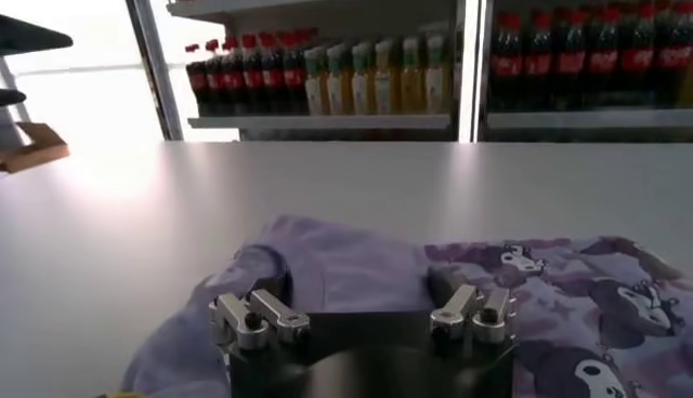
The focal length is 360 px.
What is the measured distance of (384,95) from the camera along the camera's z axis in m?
1.039

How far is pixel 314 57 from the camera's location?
1.064 m

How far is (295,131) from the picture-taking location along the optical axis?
138.5 centimetres

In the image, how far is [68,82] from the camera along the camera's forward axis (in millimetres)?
2202

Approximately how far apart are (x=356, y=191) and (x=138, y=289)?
22.6 centimetres

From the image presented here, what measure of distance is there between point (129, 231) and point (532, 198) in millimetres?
399

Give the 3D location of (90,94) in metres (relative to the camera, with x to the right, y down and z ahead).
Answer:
(-1.601, -0.669, 2.189)

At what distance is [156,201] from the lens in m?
0.417

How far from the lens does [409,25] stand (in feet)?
4.051

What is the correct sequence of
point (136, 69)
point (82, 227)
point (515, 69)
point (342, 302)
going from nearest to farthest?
1. point (342, 302)
2. point (82, 227)
3. point (515, 69)
4. point (136, 69)

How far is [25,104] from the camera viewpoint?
237.8 centimetres

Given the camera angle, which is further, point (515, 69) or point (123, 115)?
point (123, 115)

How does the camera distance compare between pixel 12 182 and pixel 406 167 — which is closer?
pixel 406 167

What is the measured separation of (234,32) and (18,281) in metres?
1.410

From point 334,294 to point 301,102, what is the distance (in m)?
0.970

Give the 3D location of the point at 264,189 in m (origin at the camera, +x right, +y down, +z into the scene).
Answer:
(-0.101, -0.016, 0.422)

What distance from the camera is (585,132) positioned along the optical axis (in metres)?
1.095

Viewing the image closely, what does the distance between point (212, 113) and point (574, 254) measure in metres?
1.216

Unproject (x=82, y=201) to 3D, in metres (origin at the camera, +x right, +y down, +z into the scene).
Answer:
(-0.327, -0.002, 0.434)

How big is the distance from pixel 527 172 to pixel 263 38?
107.3cm

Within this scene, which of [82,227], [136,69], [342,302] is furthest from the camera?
[136,69]

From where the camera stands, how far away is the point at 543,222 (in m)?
0.310

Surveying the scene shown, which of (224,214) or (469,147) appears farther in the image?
(469,147)
